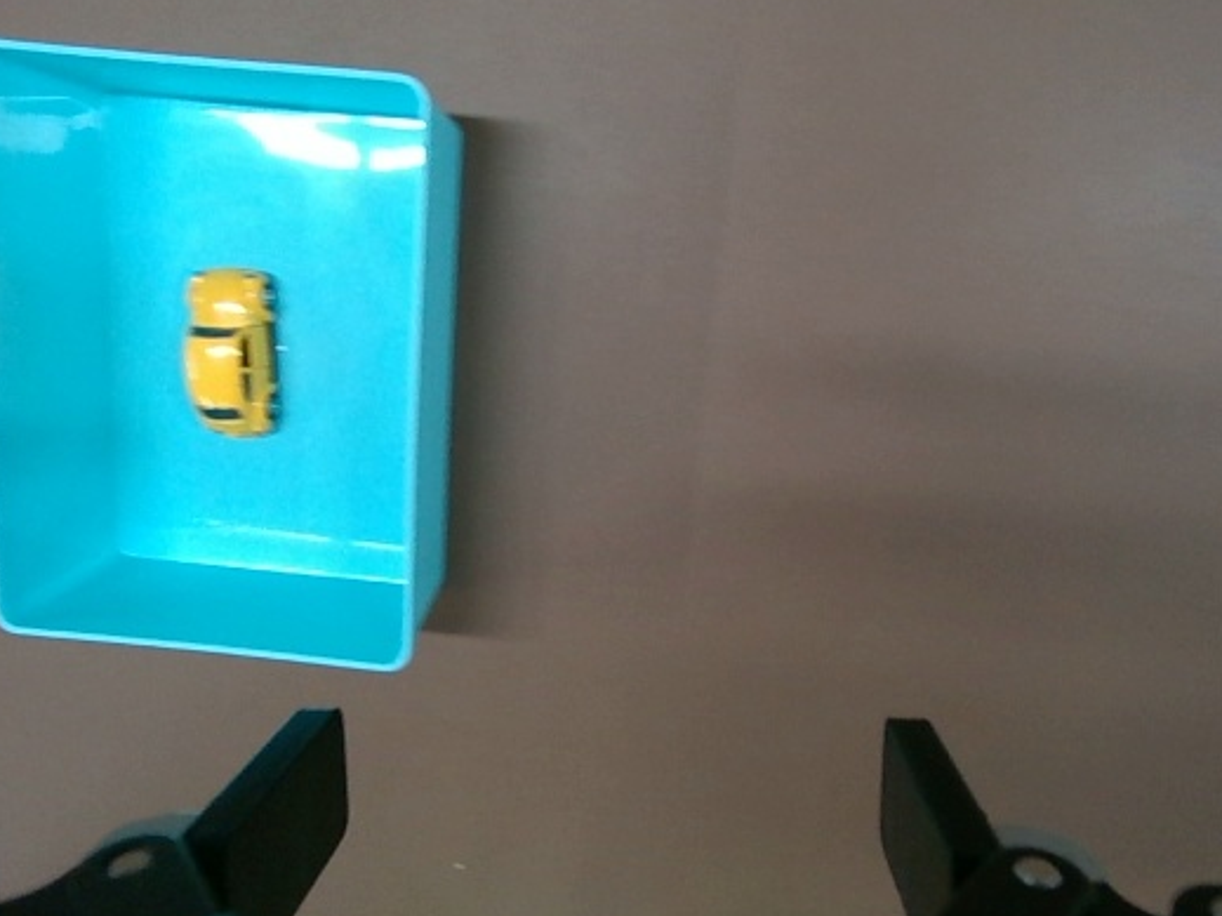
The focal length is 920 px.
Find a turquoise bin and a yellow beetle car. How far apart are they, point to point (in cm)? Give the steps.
Turquoise bin: at (118, 173), depth ~ 55.8 cm
Yellow beetle car: at (229, 342), depth ~ 54.9 cm
Offset across the image ~ 12.9 cm
Depth offset = 55.8 - 54.9 = 0.9 cm
Total distance = sqrt(offset across the image**2 + depth offset**2) = sqrt(12.9**2 + 0.9**2) = 12.9 cm
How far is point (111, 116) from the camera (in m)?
0.549
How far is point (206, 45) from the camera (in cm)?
54.3
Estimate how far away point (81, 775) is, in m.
0.645
